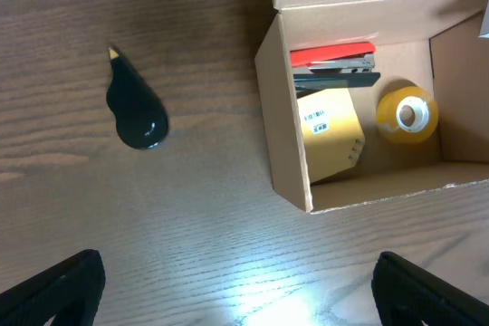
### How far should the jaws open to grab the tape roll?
Side to side, the width of the tape roll is about 58 mm.

